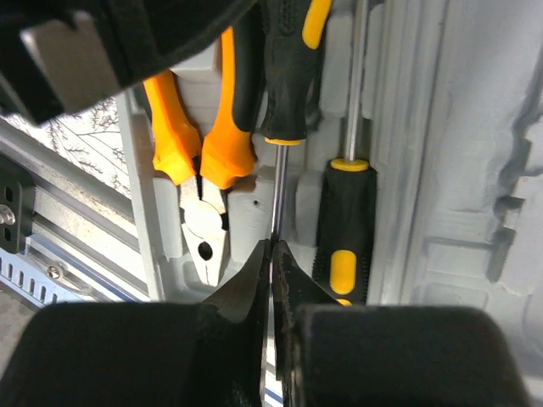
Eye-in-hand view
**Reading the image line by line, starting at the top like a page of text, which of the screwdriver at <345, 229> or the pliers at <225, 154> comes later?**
The screwdriver.

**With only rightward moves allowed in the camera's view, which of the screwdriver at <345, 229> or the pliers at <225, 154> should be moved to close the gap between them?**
The pliers.

